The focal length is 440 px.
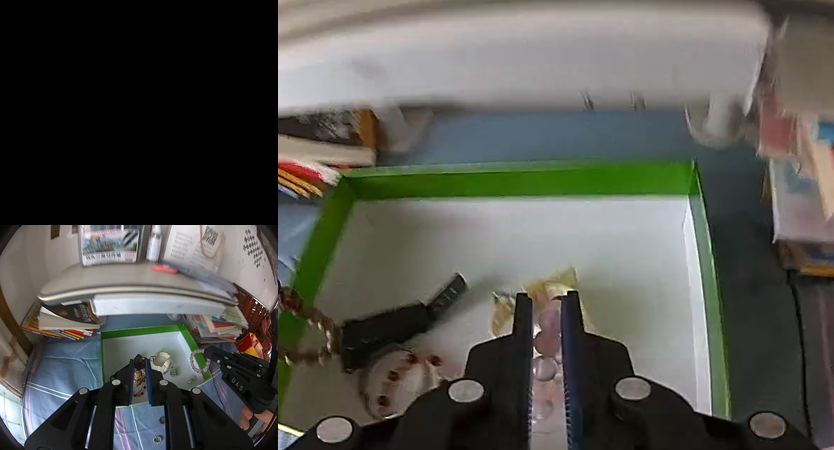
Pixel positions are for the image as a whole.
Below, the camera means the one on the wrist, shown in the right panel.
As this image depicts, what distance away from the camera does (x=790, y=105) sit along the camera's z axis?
0.188 meters

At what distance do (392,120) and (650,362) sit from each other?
0.346m

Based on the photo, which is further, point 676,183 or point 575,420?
point 676,183

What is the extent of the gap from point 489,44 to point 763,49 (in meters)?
0.079

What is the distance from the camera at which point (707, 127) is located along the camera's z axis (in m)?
0.404

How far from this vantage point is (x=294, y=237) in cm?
37.5

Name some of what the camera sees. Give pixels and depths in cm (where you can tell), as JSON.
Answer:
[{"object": "black watch", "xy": [400, 312], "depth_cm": 29.6}, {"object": "wooden bead bracelet", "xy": [284, 316]}]

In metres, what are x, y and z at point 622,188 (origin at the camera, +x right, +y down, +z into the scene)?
(0.047, -0.026, 0.308)

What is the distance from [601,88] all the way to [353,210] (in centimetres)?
27.7

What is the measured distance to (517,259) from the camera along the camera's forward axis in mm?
335

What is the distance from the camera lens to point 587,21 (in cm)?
11.0

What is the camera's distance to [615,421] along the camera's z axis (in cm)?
7.6

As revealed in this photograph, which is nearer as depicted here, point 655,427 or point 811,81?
point 655,427

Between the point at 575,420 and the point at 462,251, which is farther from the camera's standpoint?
the point at 462,251

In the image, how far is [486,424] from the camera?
0.248 feet

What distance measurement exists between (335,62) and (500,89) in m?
0.058

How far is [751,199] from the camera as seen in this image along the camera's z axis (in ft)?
1.133

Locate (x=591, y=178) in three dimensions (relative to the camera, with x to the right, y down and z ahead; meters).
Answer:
(0.025, -0.032, 0.302)
